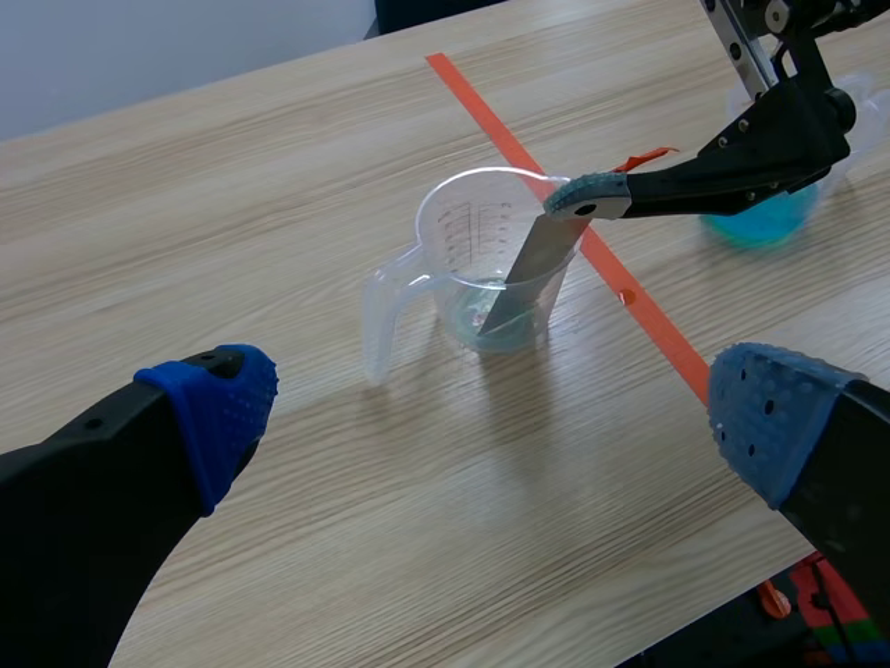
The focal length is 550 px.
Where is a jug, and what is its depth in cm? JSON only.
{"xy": [474, 219], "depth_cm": 35.2}
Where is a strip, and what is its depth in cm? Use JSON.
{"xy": [693, 369], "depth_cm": 34.7}
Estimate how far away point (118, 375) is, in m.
0.367
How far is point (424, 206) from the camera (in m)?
0.315
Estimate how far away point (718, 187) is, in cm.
18.7
